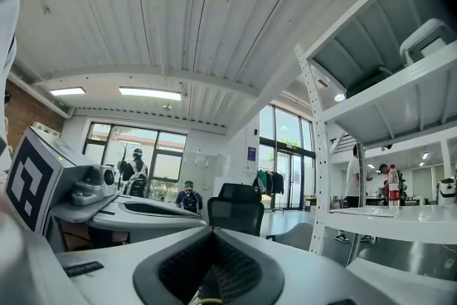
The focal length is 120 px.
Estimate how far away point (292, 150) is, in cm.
479.6
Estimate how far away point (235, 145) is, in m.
3.85
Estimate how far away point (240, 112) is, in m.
2.77
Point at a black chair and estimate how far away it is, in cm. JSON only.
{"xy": [235, 215], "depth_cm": 104.6}
